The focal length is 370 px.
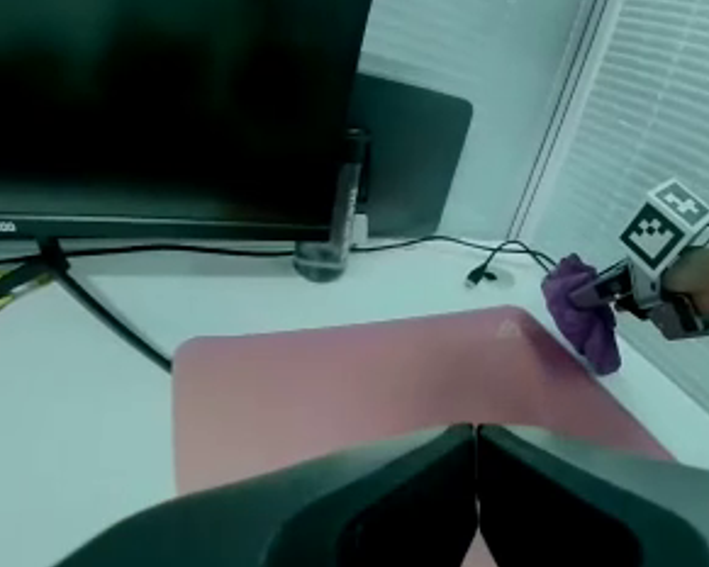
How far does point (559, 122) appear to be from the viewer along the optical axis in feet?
1.887

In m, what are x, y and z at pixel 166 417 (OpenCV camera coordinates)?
(-0.159, 0.110, 0.307)

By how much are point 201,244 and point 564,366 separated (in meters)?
0.506

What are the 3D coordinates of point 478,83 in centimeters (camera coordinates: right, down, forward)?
(18.5, -32.6, 51.8)

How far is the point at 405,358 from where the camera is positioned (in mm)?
396

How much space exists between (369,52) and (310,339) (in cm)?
38.3

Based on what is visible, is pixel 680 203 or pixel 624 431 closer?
pixel 680 203

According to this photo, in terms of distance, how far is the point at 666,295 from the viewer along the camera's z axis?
0.288 m

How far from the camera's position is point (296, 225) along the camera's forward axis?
0.354 metres

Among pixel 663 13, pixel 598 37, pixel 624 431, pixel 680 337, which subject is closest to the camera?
pixel 680 337

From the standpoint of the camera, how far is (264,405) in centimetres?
32.8

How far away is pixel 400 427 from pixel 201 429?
6.54 inches

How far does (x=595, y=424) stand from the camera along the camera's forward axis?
13.02 inches

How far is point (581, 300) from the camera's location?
0.399 metres

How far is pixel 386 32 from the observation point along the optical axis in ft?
1.462

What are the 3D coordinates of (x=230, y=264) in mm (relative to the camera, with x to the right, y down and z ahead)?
(-163, -24, 499)

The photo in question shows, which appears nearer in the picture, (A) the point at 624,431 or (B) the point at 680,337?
(B) the point at 680,337

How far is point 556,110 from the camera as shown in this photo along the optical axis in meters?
0.566

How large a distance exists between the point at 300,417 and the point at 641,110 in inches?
25.91

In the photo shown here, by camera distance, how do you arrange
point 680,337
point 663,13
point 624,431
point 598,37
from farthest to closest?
point 598,37
point 663,13
point 624,431
point 680,337

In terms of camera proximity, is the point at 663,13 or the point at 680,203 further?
the point at 663,13

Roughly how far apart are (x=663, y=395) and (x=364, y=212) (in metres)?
0.504

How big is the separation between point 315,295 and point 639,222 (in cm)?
38.2
